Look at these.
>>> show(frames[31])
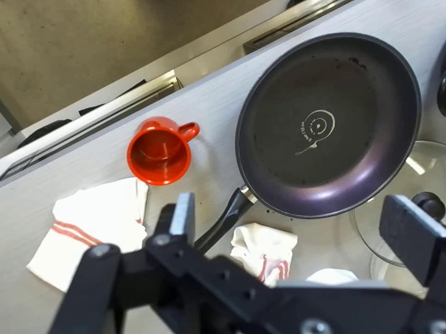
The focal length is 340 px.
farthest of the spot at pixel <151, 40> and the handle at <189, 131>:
The spot at pixel <151, 40>
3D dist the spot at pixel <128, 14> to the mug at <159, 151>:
40.5 inches
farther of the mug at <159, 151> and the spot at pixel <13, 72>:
The spot at pixel <13, 72>
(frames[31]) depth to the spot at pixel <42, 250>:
24.0 inches
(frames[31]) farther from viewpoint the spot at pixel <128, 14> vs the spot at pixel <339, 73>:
The spot at pixel <128, 14>
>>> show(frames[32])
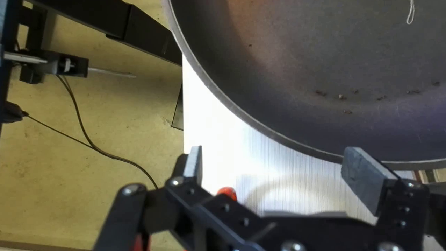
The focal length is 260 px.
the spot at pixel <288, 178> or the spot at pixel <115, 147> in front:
The spot at pixel <288, 178>
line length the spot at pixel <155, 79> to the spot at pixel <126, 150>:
16.2 inches
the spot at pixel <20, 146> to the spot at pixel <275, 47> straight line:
68.8 inches
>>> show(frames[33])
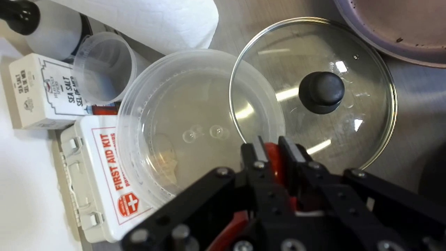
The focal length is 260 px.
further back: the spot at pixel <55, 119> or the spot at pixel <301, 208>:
The spot at pixel <55, 119>
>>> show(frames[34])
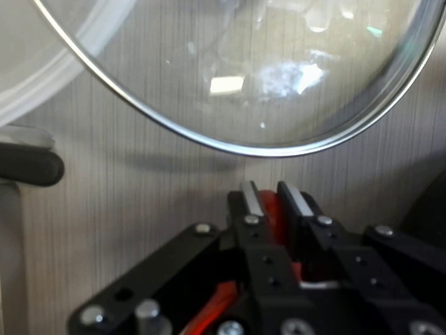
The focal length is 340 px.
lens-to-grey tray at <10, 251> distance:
7.3 inches
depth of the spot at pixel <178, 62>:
7.7 inches
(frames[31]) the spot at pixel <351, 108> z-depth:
23.7 inches
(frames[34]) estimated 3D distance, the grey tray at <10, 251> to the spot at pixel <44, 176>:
1.9 inches
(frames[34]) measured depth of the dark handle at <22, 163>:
7.1 inches
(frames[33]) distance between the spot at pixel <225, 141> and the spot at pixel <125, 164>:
6.5 inches
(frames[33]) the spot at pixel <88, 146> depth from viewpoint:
14.8 inches
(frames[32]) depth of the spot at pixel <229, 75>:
8.6 inches
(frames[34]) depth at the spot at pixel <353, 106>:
8.5 inches
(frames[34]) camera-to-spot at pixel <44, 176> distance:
7.2 inches
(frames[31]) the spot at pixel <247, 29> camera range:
52.0 inches
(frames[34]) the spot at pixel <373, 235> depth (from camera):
4.9 inches
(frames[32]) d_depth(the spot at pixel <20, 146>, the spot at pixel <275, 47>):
49.0 inches
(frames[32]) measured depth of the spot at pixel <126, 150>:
54.8 inches
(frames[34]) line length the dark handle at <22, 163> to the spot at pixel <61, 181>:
1.0 inches
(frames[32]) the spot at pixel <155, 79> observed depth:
52.5 inches
